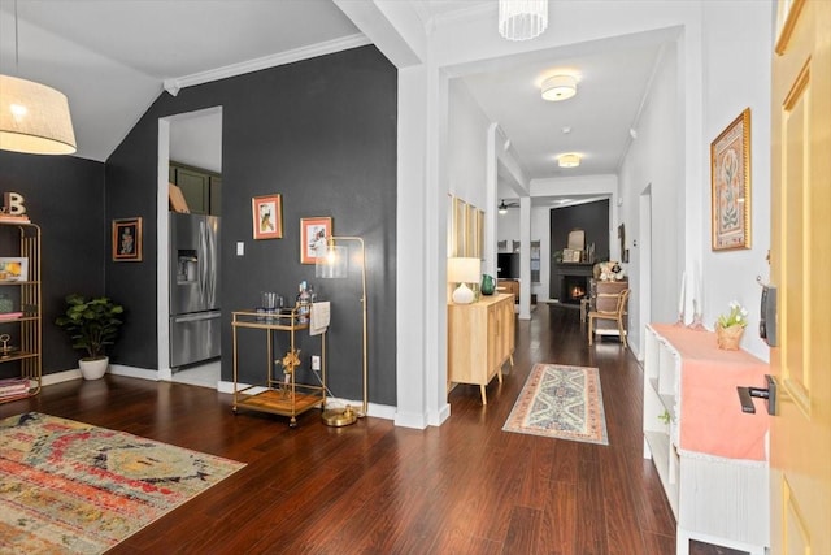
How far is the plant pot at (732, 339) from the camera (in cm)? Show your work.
Edge pixels: (715, 332), (744, 332)
Real size ≈ 13.2 cm
Apparent size = 744 - 715 = 29 px
Focal length ≈ 430 px
Depth = focal length · real size / apparent size = 430 · 13.2 / 29 = 195.7 cm
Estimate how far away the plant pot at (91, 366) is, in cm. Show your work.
Edge pixels: (79, 367), (108, 367)
Real size ≈ 31.9 cm
Apparent size = 108 - 79 = 29 px
Depth = focal length · real size / apparent size = 430 · 31.9 / 29 = 473.0 cm
